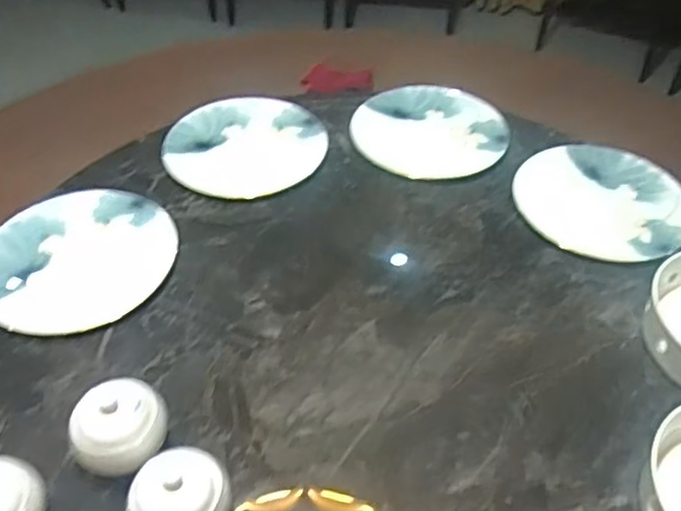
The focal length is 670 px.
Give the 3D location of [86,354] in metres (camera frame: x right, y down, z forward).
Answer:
(-0.332, 0.129, 0.870)

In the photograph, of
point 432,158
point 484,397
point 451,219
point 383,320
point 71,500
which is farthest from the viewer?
point 432,158

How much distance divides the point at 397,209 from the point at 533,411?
0.395 m

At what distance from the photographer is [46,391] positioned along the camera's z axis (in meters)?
0.834

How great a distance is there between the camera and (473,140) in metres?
1.203

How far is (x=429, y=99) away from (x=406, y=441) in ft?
2.384

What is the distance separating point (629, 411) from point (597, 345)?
9.9 cm

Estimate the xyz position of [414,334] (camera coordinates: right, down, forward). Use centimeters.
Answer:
(10.1, 10.8, 90.8)

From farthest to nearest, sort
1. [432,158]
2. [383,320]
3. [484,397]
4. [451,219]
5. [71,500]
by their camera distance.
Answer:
[432,158]
[451,219]
[383,320]
[484,397]
[71,500]

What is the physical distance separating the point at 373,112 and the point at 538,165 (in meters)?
0.321

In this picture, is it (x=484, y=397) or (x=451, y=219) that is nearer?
(x=484, y=397)

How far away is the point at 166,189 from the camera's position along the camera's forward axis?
1.109m

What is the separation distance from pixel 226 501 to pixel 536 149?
0.813 metres

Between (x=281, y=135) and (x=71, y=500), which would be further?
(x=281, y=135)

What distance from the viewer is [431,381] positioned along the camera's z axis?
2.822 feet

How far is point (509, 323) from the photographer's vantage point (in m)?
0.916

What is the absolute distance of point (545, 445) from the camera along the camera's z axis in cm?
80.0

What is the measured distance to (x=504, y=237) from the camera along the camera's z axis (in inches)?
41.03

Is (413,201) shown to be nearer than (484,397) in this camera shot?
No

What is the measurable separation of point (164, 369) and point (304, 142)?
1.661 feet

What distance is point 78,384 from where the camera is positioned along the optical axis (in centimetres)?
83.8

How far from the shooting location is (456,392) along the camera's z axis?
0.848 meters

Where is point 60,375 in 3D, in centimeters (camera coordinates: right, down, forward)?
(-35.7, 15.4, 84.9)
